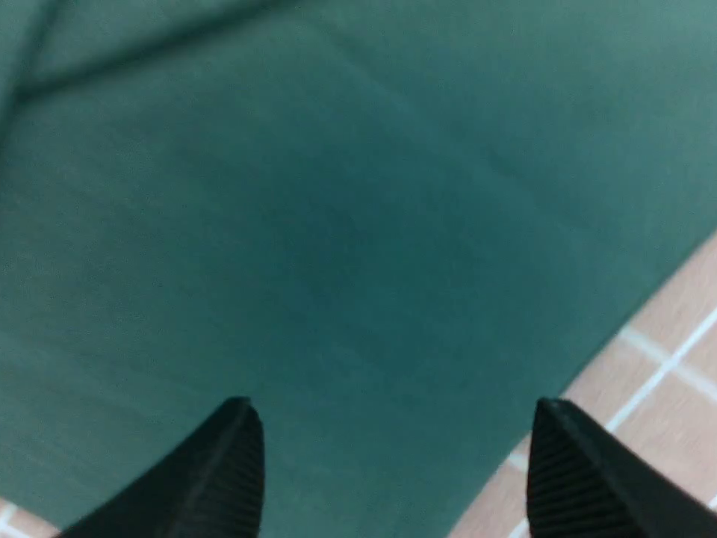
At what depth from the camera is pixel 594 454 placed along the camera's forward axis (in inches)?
3.58

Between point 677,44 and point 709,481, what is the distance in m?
0.113

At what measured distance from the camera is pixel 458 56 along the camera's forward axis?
0.516 ft

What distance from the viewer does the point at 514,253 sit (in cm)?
16.5

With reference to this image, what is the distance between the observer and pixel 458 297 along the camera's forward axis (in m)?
0.168

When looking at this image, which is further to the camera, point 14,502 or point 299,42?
point 14,502

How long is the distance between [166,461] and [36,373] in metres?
0.098

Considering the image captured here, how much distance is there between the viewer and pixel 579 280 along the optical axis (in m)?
0.166

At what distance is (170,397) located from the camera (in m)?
0.174

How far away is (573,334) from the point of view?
0.556ft

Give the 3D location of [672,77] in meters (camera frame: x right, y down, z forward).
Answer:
(0.074, -0.045, 0.158)

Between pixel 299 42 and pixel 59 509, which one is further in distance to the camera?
pixel 59 509

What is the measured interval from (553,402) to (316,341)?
0.242 ft

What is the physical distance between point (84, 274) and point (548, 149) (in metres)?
0.116

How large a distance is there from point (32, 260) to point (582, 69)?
13.9 centimetres

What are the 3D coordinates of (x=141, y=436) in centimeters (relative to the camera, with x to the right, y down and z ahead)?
(-5.6, 4.3, 17.7)

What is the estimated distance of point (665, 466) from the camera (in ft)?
0.582

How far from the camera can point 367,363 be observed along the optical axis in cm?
17.2

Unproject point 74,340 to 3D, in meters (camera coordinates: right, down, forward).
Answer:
(-0.071, 0.018, 0.171)

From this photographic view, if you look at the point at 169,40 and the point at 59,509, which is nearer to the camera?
the point at 169,40

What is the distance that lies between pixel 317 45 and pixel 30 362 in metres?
0.106
